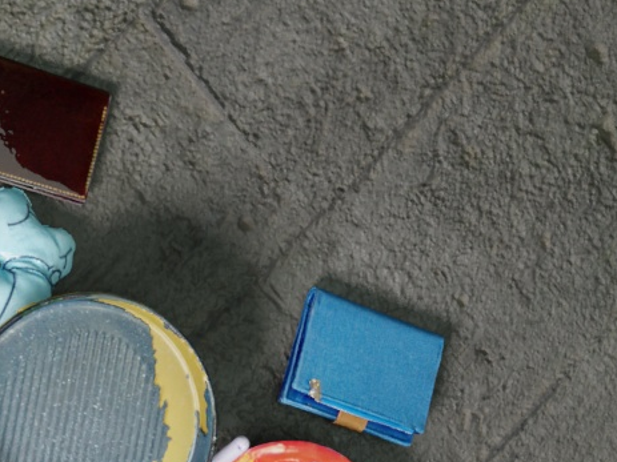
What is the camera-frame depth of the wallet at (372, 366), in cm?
105.1
